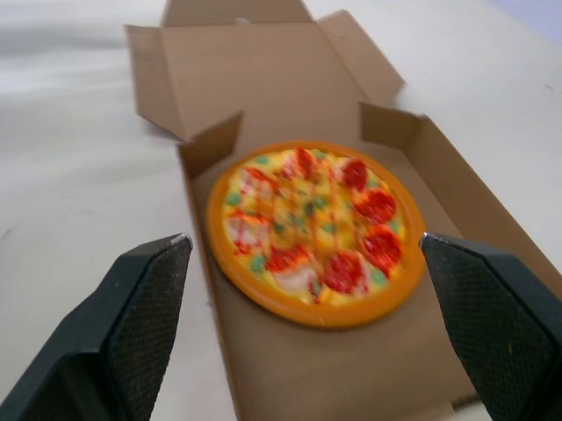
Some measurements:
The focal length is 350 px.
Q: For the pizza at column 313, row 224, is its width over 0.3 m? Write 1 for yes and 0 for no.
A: 0
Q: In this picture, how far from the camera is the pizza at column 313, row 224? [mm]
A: 266 mm.
